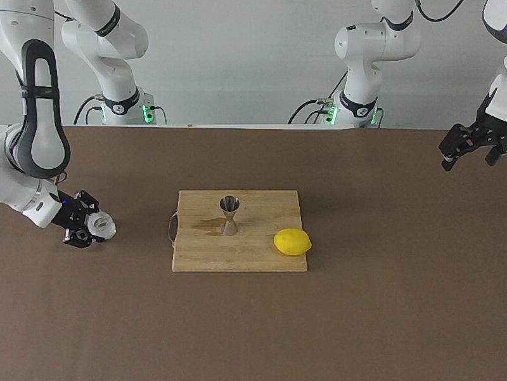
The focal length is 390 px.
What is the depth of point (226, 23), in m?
1.622
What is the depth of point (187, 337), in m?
0.862
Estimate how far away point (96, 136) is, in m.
1.220
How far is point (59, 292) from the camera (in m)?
0.920
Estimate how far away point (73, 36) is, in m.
1.108
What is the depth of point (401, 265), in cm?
96.8
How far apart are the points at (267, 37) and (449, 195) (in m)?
1.016
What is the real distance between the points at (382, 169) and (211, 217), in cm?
53.1
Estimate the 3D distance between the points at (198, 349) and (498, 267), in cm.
76.5
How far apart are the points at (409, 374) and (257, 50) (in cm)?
140.7
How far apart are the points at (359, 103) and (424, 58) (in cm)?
74.6
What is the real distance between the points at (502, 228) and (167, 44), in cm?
141.3
